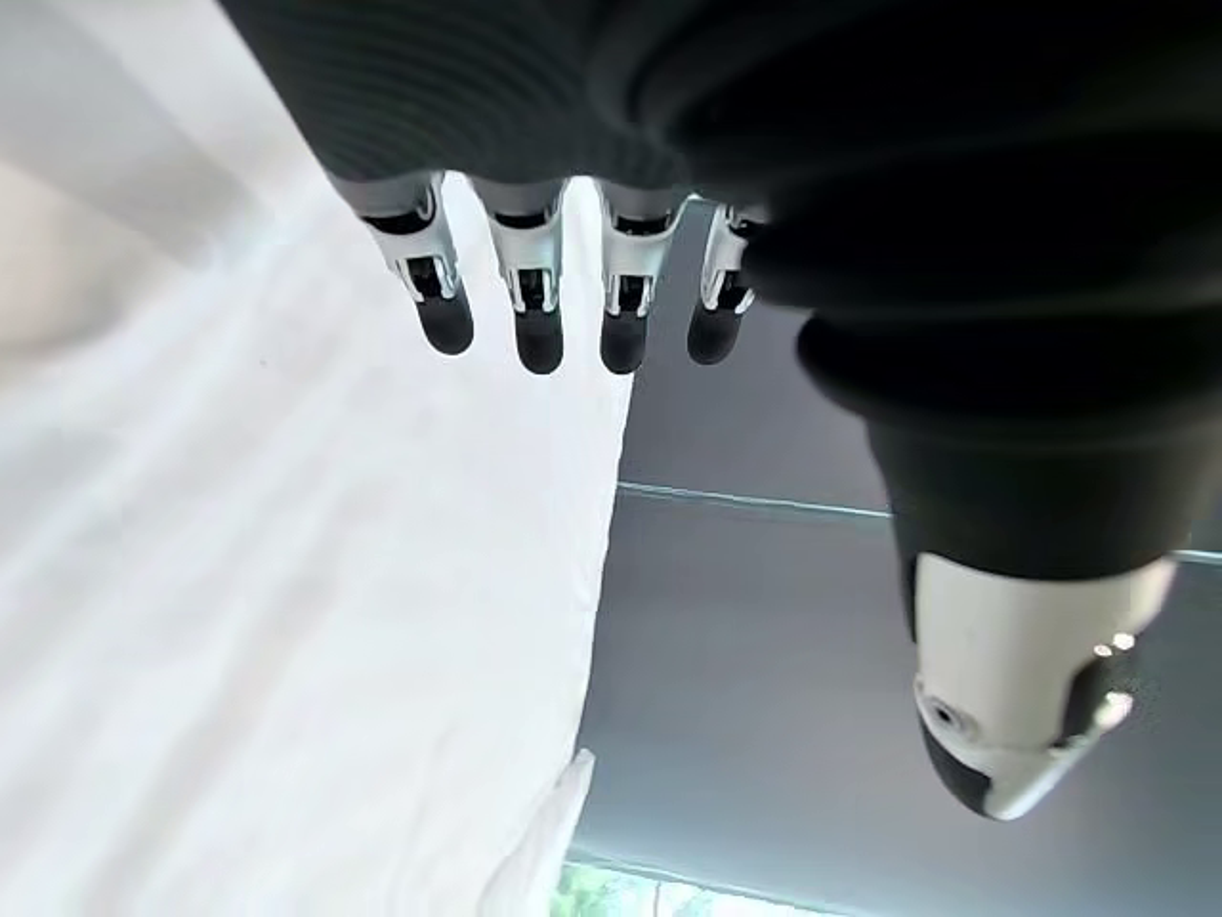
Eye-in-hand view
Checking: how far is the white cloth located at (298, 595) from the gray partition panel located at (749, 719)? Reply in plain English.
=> Estimated: 37.8 in.
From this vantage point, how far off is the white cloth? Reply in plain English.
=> Roughly 10.5 in.
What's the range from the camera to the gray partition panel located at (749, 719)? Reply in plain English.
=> That's 42.3 in.
